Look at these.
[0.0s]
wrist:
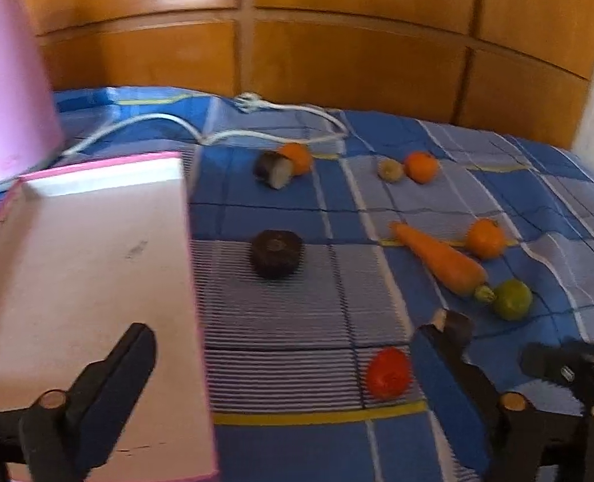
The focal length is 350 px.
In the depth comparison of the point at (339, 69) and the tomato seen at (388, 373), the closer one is the tomato seen at (388, 373).
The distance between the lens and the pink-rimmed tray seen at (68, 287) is 21.8 centimeters.
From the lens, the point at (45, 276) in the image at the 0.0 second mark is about 22.1 centimeters away.
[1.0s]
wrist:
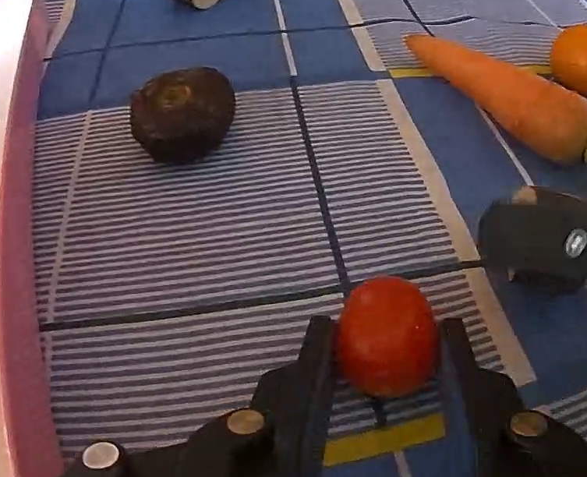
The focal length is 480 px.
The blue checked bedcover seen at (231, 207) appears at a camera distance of 16.0 centimeters.
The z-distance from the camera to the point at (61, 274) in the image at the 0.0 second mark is 22.6 centimeters.
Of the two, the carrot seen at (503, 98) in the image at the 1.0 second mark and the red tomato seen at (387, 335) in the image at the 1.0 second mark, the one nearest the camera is the red tomato.
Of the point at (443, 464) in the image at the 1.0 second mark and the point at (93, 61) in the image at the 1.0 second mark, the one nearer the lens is the point at (443, 464) in the image at the 1.0 second mark.
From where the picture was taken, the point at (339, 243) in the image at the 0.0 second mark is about 29.4 centimeters away.
